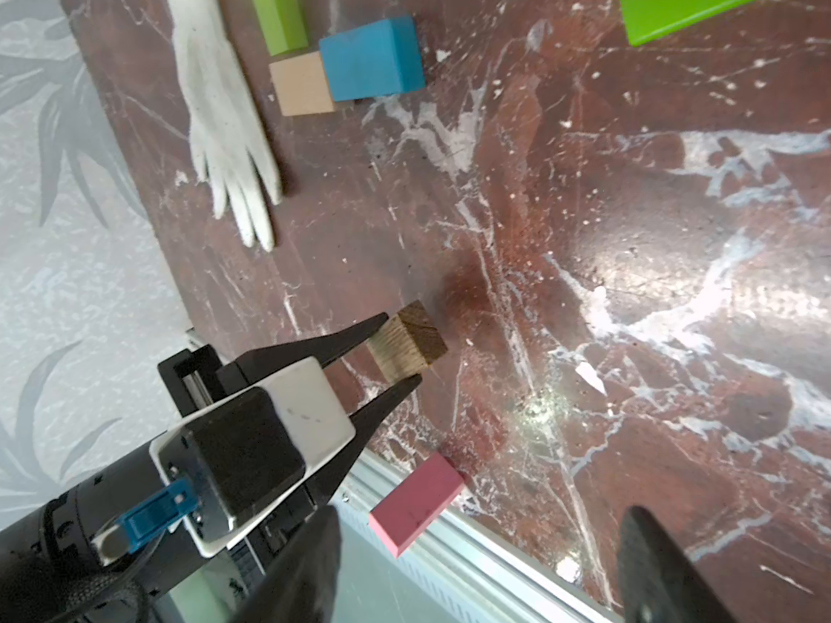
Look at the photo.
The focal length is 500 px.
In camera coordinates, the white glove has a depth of 14.7 inches.
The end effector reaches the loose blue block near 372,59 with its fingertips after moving 2.0 inches to the left, 2.1 inches up and 7.0 inches forward.
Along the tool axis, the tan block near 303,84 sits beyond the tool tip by 8.7 inches.
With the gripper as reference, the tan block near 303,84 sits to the left.
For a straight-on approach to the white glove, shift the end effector 7.7 inches to the left and 0.5 inches up.
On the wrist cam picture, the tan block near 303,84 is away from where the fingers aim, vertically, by 1.4 inches up.
